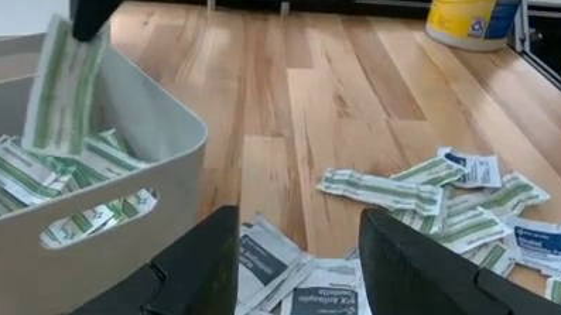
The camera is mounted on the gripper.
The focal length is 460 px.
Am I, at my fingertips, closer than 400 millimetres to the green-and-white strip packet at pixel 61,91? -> Yes.
